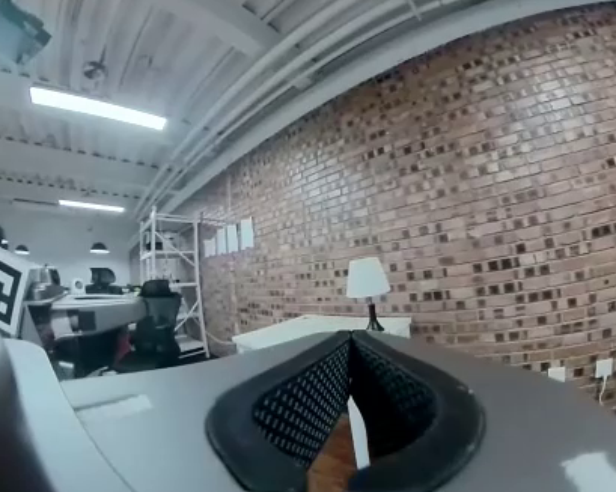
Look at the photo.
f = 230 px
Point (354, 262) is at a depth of 106cm.
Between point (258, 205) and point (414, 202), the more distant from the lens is point (258, 205).
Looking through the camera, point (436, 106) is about 102cm away.
